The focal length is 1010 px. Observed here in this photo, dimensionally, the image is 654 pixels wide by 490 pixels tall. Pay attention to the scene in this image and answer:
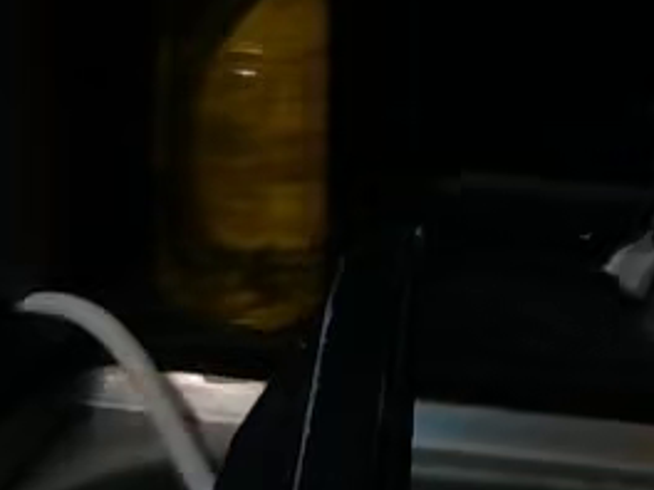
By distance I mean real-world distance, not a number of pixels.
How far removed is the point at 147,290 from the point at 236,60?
12.1 centimetres

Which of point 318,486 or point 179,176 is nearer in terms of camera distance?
point 318,486

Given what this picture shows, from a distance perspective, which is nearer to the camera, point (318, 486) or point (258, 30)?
point (318, 486)

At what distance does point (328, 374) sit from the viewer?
0.266ft

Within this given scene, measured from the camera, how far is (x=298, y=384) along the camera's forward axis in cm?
8.1

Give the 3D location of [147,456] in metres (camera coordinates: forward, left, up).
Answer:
(0.429, 0.070, -0.083)

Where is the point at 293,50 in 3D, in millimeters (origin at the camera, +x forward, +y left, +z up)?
(434, 14, 85)

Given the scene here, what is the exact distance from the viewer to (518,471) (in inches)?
16.28

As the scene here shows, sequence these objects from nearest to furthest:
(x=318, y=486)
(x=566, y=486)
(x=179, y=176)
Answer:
1. (x=318, y=486)
2. (x=566, y=486)
3. (x=179, y=176)

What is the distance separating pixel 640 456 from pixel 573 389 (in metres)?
0.038

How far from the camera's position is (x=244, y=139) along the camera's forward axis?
0.456 meters

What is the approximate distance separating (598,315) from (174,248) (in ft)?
0.655

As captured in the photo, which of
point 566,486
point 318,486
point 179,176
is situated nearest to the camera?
point 318,486

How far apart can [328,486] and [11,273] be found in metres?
0.415

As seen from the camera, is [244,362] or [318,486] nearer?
[318,486]

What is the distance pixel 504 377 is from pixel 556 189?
0.104 meters

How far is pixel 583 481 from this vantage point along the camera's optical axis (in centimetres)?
40.7

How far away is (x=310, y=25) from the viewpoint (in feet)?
1.404

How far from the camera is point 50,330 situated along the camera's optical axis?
0.462m

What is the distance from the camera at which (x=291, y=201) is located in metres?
0.457

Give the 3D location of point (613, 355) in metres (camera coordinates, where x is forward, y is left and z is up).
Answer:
(0.436, -0.126, -0.048)

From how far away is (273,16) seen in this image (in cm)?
43.4

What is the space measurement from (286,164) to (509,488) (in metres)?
0.167
